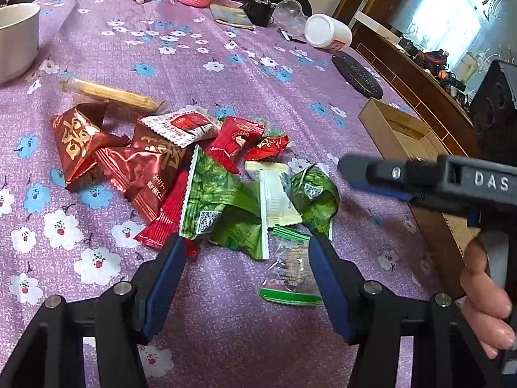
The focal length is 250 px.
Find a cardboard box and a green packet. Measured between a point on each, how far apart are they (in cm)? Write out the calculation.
Cardboard box: at (445, 242), depth: about 20.5 cm
Green packet: at (315, 195), depth: about 17.2 cm
Offset across the image: about 17.8 cm
Depth offset = 20.5 - 17.2 = 3.3 cm
Straight-line distance = sqrt(offset across the image^2 + depth offset^2) = sqrt(17.8^2 + 3.3^2) = 18.1 cm
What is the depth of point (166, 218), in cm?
13.4
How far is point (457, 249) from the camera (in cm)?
18.8
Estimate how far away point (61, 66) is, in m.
0.19
